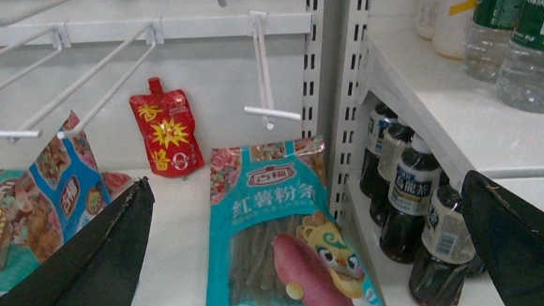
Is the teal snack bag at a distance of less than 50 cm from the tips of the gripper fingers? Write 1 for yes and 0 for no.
1
